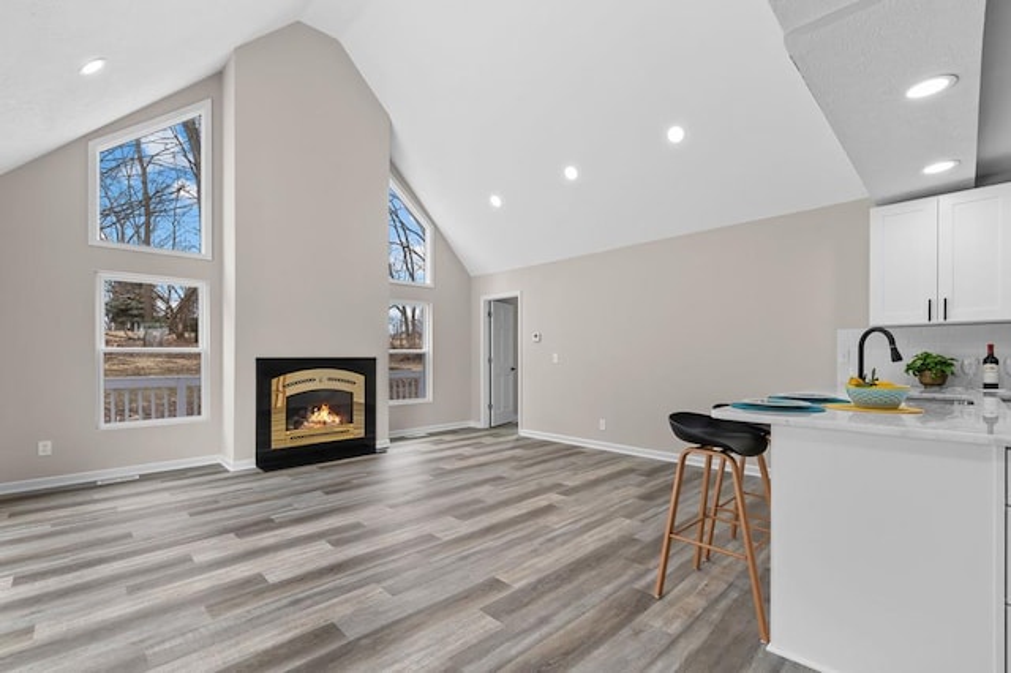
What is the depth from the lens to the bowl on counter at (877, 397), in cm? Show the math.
Opposite edges: (847, 393), (908, 393)
Actual size across the view: about 25.3 cm
Size in the image = 908 - 847 = 61 px
Focal length: about 490 px
Depth = focal length * actual size / size in the image = 490 * 25.3 / 61 = 203.2 cm
